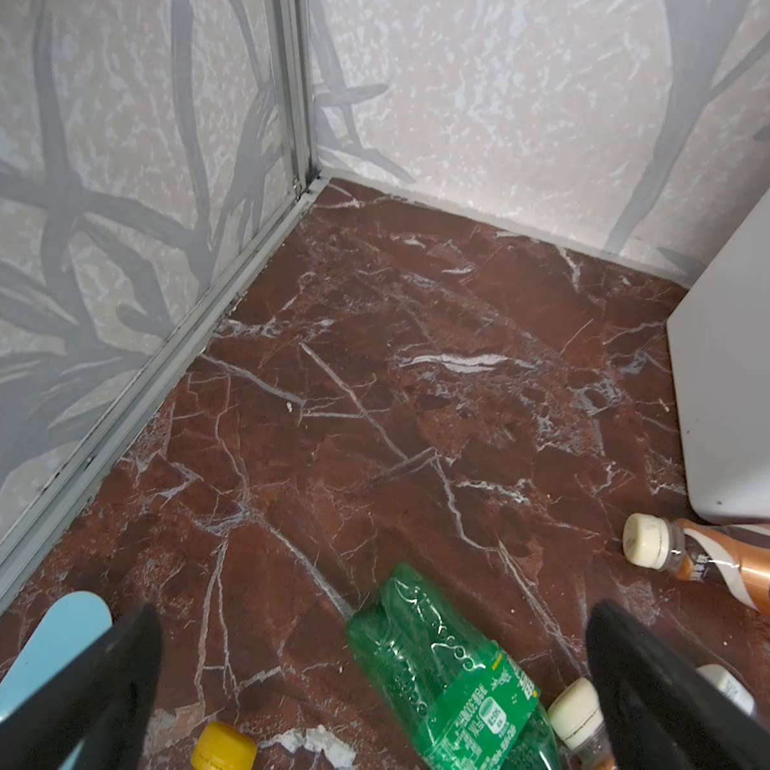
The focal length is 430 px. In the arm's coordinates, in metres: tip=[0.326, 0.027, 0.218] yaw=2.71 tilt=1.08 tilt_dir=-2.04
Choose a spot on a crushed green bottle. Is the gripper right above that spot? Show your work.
Crushed green bottle: pixel (460, 693)
Going straight down, the gripper lands at: (349, 684)
Gap right in the image ≈ 0.059 m
Gap up in the image ≈ -0.006 m
Image right, in the arm's axes = (cos(yaw), sin(yaw)) = (cos(2.71), sin(2.71)) = (-0.908, 0.418)
Image up, in the arm's axes = (-sin(yaw), cos(yaw)) = (-0.418, -0.908)
Move = gap right × image right + gap up × image up = 0.059 × (-0.908, 0.418) + (-0.006) × (-0.418, -0.908) = (-0.051, 0.030) m
New position = tip + move = (0.326, 0.027) + (-0.051, 0.030) = (0.275, 0.057) m
Length of the move = √((-0.051)² + 0.030²) = 0.059 m
Lined up (within 0.02 m)? 0.059 ≥ 0.02, so no
